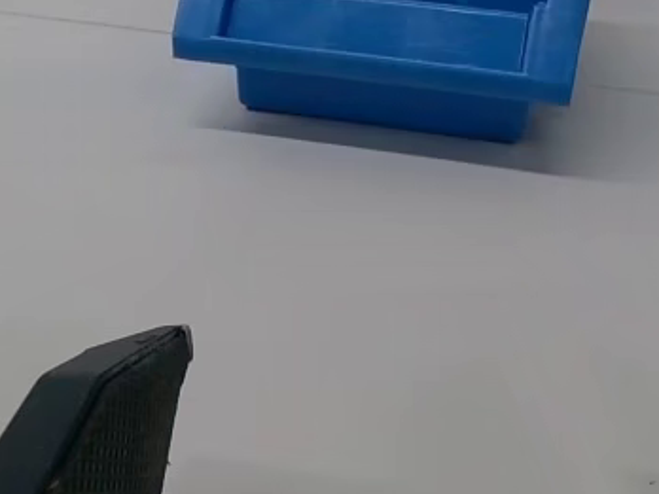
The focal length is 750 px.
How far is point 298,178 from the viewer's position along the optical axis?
0.226 m

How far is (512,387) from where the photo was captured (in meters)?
0.147

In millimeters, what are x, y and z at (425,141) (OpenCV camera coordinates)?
(32, -35, 249)

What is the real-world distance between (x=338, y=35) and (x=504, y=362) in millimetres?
119

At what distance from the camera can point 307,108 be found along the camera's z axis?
0.846ft

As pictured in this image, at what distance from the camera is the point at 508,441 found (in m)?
0.134

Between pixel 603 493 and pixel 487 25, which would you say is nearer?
pixel 603 493

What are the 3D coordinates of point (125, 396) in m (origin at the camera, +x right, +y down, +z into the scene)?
(-0.021, 0.016, 0.079)

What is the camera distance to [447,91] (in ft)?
0.729

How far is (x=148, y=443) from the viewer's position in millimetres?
85

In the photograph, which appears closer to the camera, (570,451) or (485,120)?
(570,451)

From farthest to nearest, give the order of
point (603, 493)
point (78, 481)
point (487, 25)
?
1. point (487, 25)
2. point (603, 493)
3. point (78, 481)

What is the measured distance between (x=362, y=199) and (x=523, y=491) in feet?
0.363

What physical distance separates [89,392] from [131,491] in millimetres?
13

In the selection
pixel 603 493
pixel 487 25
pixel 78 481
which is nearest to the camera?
pixel 78 481

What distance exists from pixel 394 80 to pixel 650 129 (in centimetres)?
10.3

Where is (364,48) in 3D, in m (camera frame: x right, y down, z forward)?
(0.011, -0.059, 0.225)

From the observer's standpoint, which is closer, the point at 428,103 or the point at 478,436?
the point at 478,436

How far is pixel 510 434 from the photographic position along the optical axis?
13.5cm

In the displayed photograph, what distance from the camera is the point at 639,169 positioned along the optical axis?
0.780 ft

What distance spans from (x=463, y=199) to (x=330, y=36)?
63 mm

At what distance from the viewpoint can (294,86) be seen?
0.250 metres

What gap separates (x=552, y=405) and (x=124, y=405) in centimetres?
9.2
